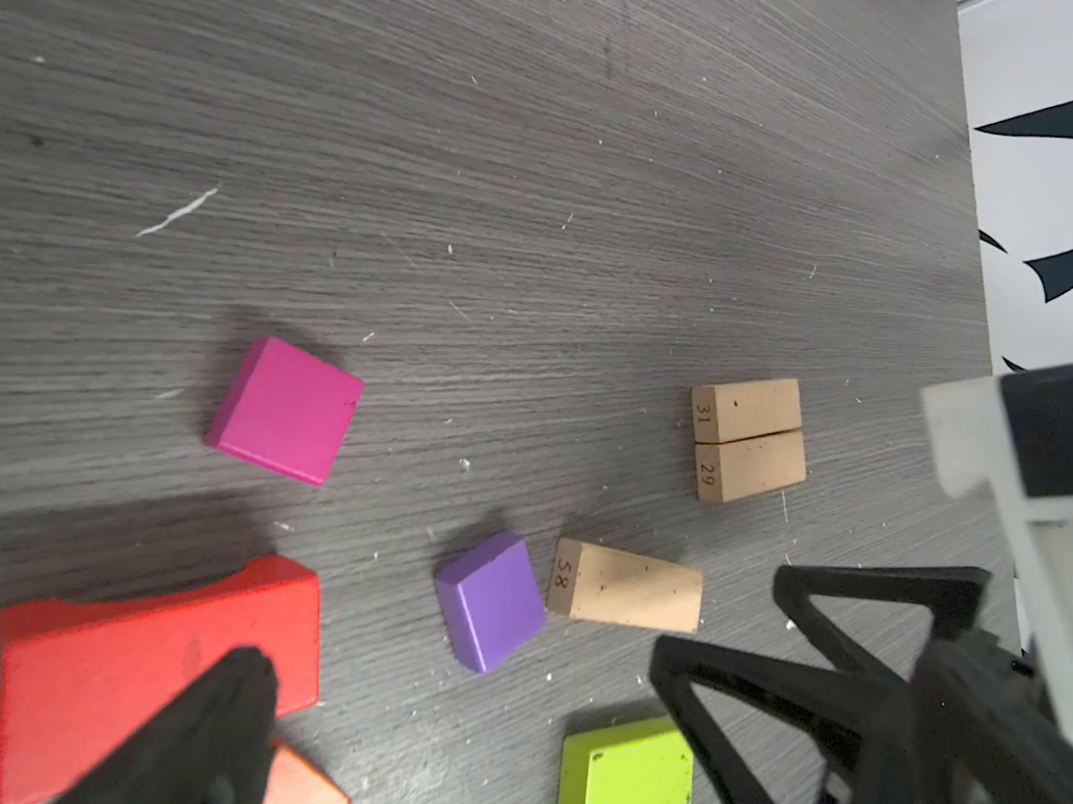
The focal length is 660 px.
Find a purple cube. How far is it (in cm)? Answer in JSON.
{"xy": [492, 608], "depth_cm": 21.4}
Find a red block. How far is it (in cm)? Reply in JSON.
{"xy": [91, 661], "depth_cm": 13.3}
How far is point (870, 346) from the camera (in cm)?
46.0
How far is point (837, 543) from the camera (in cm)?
39.8
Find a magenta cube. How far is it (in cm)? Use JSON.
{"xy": [288, 407], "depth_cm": 17.8}
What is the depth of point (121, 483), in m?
0.16
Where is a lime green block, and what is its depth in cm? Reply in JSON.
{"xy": [629, 764], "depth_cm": 24.8}
